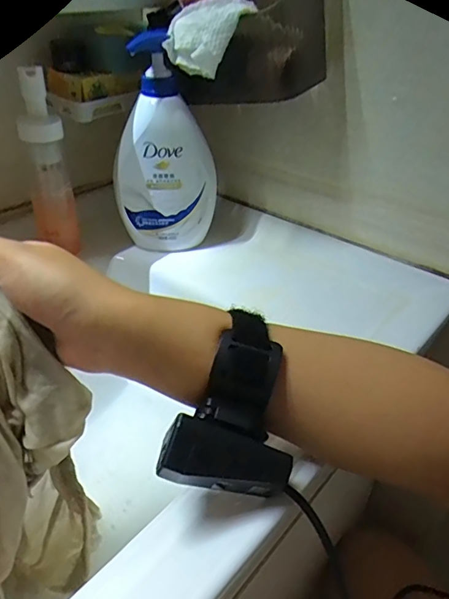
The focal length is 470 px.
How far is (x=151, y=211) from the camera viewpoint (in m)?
0.53

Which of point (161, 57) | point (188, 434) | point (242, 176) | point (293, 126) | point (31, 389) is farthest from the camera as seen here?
point (242, 176)

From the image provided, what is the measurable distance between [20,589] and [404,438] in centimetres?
30.6

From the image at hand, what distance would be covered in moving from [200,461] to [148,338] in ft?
0.24

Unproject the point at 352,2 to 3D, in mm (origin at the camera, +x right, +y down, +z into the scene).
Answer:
(120, -280, 444)

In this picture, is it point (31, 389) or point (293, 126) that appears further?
point (293, 126)

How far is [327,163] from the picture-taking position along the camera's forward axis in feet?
1.74

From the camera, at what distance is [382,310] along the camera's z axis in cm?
48.0

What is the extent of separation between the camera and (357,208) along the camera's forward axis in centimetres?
53.3

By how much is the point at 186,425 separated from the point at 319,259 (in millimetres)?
324

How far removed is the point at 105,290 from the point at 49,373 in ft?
0.22

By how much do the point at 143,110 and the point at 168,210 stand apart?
0.346 ft

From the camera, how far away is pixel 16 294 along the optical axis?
25.8cm

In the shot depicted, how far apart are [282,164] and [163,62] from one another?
0.18 m

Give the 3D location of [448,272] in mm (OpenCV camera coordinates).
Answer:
(228, -27, 481)

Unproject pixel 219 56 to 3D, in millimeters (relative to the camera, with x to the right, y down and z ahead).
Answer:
(-5, -220, 426)

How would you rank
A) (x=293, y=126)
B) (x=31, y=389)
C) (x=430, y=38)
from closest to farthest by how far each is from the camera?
(x=31, y=389)
(x=430, y=38)
(x=293, y=126)

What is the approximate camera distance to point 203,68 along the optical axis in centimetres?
43.9

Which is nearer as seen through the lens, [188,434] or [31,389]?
[188,434]

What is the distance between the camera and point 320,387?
0.27 metres

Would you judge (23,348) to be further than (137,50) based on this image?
No

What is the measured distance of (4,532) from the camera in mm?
293

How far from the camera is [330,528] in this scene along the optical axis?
62.1 centimetres
